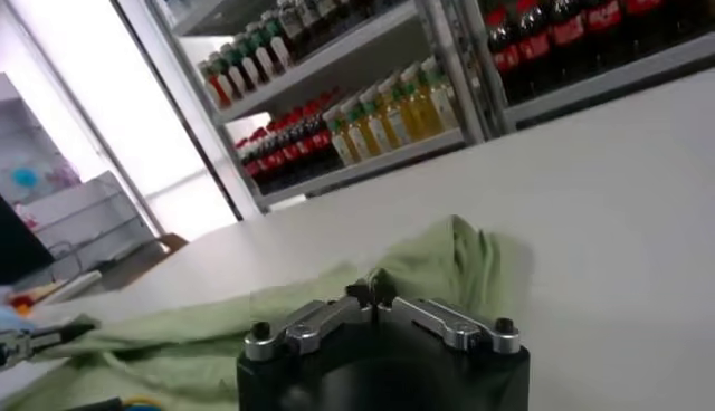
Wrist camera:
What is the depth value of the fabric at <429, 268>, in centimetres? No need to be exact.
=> approx. 29 centimetres
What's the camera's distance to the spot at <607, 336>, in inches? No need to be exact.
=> approx. 7 inches
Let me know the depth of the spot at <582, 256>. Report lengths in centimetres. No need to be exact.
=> approx. 25 centimetres
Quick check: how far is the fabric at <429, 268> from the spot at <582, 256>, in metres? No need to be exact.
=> approx. 0.11 metres
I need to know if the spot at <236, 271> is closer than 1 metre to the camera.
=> yes
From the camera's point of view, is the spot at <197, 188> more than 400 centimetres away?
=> no
